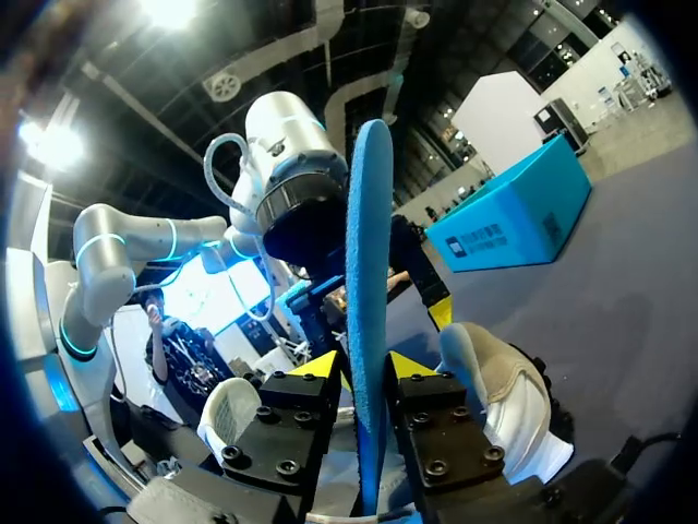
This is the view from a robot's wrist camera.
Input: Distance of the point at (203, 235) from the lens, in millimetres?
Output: around 497 mm
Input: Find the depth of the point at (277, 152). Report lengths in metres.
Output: around 0.196 m
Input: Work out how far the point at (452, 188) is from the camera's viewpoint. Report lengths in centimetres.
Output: around 693.7 cm
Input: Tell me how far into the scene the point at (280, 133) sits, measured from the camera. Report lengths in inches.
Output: around 8.0 in
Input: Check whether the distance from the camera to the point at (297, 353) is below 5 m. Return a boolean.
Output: true
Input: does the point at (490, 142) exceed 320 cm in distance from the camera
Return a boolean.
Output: true
